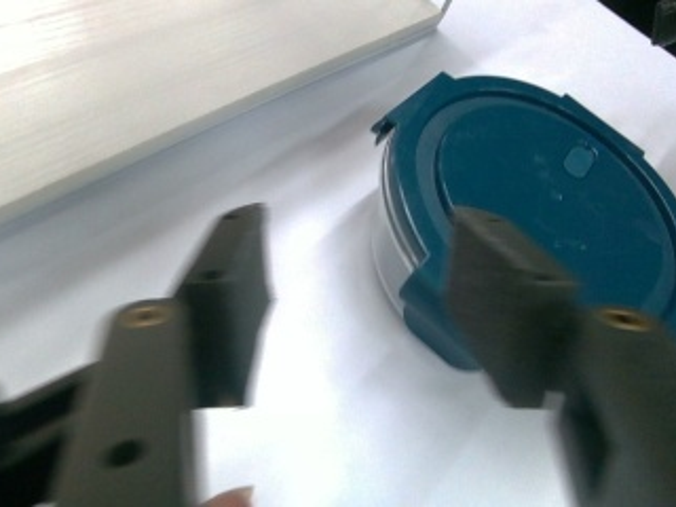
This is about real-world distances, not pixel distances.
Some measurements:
Calculate the distance from pixel (624, 178) to pixel (260, 96).
0.193 m or so.
At what distance from the camera does pixel (465, 49) appear?
Depth: 0.362 m.
is the camera less than 0.09 m away from pixel (624, 178)
Answer yes or no.
no
Give the depth of pixel (260, 96) relative to the camera.
The camera is 0.262 m from pixel (260, 96).
Is pixel (611, 106) nearer than 0.2 m to the camera or not? Answer yes or no.
no
At what distance from the camera does pixel (451, 113) appear?
That's 0.212 m.
